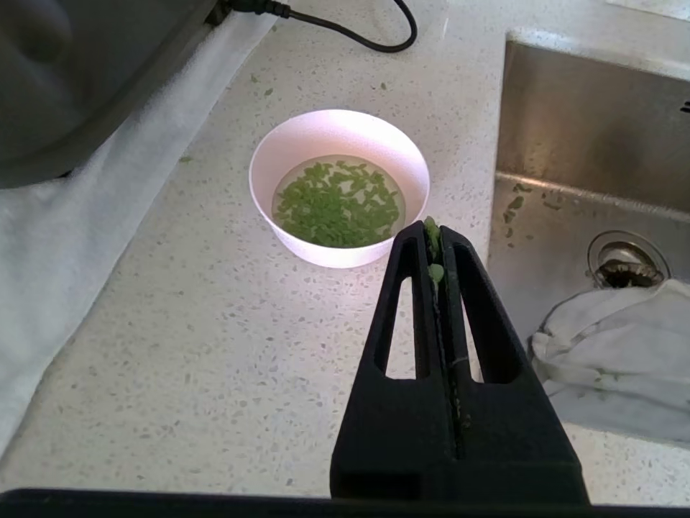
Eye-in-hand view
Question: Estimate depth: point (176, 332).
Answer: roughly 307 millimetres

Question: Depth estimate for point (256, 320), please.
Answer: roughly 311 millimetres

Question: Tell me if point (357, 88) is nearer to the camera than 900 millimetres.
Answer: yes

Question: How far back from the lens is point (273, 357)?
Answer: roughly 299 millimetres

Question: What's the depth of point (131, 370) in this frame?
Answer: roughly 296 millimetres

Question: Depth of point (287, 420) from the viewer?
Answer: roughly 279 millimetres

